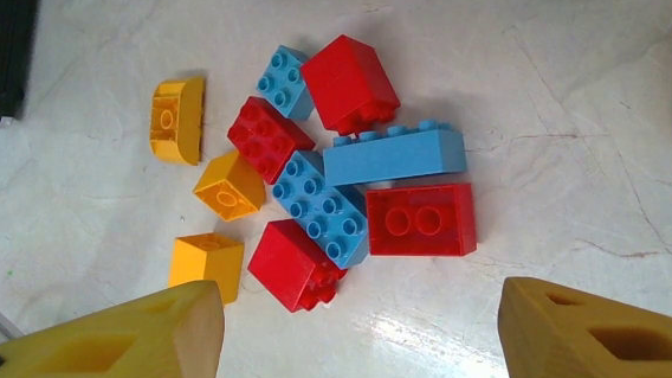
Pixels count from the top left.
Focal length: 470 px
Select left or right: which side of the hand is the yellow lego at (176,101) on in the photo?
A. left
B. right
A
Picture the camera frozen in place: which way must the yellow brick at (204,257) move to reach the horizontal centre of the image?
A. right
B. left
A
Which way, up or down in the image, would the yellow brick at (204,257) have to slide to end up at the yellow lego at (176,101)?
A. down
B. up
B
